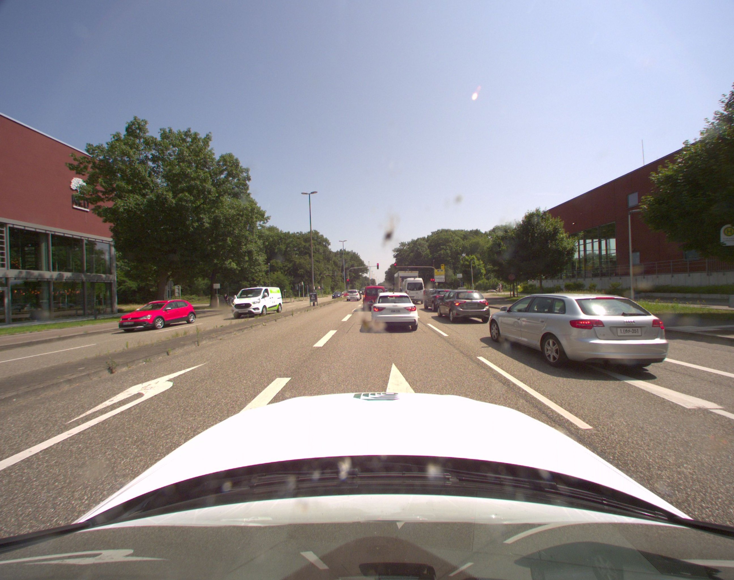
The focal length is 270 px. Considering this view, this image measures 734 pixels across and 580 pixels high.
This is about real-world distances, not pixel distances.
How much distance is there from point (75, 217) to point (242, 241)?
1297 centimetres

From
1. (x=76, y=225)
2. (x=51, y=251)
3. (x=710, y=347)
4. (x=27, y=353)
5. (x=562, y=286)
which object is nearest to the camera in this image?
(x=710, y=347)

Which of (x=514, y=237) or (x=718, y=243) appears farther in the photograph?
(x=514, y=237)

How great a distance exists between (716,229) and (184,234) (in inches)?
1233

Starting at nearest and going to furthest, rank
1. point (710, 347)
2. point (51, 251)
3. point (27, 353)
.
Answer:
point (710, 347), point (27, 353), point (51, 251)

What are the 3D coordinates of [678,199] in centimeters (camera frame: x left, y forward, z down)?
(-1196, 1072, -342)

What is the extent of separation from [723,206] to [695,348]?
740 cm

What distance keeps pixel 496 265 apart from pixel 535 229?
22.4ft

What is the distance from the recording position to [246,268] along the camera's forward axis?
40.8 m

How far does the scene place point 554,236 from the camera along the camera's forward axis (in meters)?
23.9

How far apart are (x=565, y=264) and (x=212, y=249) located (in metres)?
32.4

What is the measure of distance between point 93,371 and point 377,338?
6367mm

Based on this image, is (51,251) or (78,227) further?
(78,227)

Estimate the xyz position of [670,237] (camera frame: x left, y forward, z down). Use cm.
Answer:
(-1239, 1142, -209)

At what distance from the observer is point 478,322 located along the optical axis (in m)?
12.1

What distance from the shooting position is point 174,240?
75.9ft

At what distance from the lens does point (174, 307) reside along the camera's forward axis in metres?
15.2

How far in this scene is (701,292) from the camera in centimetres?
1949

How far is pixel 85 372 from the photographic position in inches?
188

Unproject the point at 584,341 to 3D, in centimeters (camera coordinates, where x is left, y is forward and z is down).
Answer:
(-367, 473, 90)

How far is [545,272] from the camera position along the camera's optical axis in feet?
78.8

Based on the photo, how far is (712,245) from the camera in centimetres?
999

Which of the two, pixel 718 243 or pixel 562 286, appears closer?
pixel 718 243
